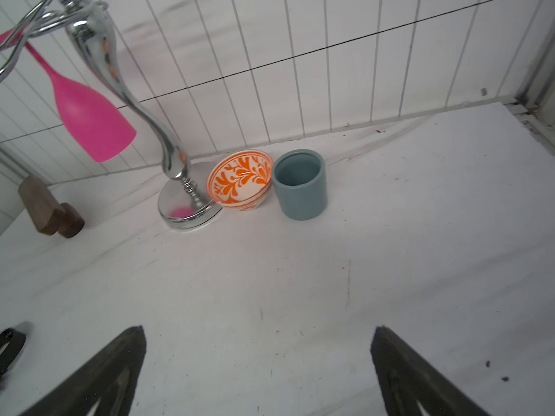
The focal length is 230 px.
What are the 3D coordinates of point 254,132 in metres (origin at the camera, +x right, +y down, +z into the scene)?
(-0.054, -0.158, 0.519)

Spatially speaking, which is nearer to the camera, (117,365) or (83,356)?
(117,365)

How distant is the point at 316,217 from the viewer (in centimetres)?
36.0

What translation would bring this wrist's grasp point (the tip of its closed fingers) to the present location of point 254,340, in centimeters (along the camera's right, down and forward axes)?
(-2.1, 9.5, 17.9)

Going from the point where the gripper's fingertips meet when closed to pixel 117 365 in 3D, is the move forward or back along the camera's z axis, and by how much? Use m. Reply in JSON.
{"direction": "back", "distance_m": 0.024}

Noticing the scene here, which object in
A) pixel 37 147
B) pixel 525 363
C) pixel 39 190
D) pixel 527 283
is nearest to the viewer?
pixel 525 363

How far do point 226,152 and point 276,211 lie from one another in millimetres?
214

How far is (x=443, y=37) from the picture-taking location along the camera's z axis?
38.5 centimetres

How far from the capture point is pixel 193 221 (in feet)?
1.31

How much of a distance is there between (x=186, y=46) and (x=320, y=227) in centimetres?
37.5

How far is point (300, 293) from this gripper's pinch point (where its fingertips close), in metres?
0.21

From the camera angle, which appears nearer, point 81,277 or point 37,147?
point 81,277

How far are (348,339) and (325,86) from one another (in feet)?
1.28

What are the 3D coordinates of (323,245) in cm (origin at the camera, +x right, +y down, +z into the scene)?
(6.2, 4.9, 33.0)

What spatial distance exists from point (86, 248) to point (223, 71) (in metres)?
0.42

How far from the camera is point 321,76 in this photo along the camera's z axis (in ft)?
1.41

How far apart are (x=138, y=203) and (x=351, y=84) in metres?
0.48

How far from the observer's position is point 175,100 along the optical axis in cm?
47.3

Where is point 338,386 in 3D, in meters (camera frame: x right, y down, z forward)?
(0.059, 0.163, 0.234)

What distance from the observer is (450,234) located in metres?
0.30

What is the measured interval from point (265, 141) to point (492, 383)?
18.76 inches

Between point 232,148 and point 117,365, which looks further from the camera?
point 232,148

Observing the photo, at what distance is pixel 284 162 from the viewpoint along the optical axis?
35.1cm

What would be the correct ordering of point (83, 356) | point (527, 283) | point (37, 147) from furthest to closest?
point (37, 147)
point (83, 356)
point (527, 283)

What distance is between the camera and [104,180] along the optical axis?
22.79 inches

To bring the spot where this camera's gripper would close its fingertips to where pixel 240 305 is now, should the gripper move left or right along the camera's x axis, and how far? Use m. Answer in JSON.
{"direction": "left", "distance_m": 0.042}

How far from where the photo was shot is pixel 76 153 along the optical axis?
1.931 feet
